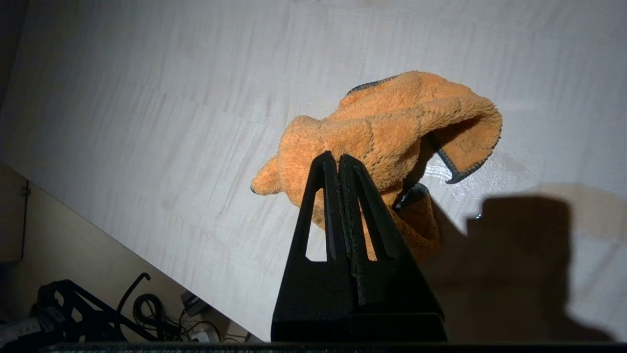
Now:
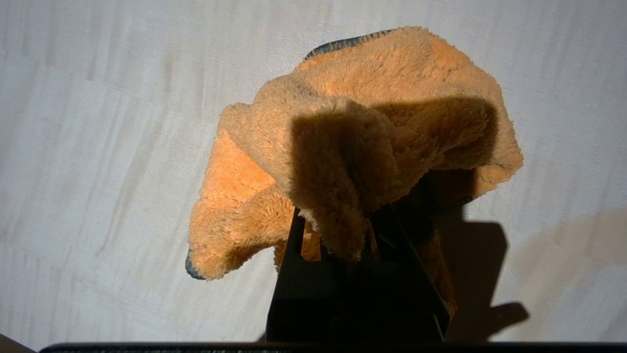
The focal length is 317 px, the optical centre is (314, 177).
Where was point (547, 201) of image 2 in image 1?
[504, 179]
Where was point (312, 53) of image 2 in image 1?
[351, 91]
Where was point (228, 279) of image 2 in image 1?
hidden
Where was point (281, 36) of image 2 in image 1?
[334, 82]
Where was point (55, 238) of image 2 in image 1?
[194, 206]
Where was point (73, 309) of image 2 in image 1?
[199, 252]
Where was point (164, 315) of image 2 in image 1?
[253, 257]
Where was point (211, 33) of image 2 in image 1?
[295, 82]
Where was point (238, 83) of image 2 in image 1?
[308, 110]
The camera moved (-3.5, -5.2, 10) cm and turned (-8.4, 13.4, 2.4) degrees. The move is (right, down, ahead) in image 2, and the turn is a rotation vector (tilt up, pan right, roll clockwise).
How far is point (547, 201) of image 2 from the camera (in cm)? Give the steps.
Match in image 1: (504, 179)
Lens distortion: small
Corrected for the turn = (504, 179) rotated by (8.4, -13.4, -2.4) degrees = (415, 128)
Disparity in x = 415 - 547 = -132 px
Pixels from centre = 415 - 314 = 101 px
Depth = (focal length × move right - pixels from centre × move ahead) / disparity = (317 × (-3.5) - 101 × 10) / (-132) = (-1109.5 - 1010) / (-132) = -2119.5 / (-132) = 16.1 cm
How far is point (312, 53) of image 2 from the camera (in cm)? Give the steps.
Match in image 1: (351, 91)
Lens distortion: small
Corrected for the turn = (351, 91) rotated by (8.4, -13.4, -2.4) degrees = (272, 38)
Disparity in x = 272 - 312 = -40 px
Pixels from centre = 272 - 314 = -42 px
Depth = (focal length × move right - pixels from centre × move ahead) / disparity = (317 × (-3.5) - (-42) × 10) / (-40) = (-1109.5 - (-420)) / (-40) = -689.5 / (-40) = 17.2 cm
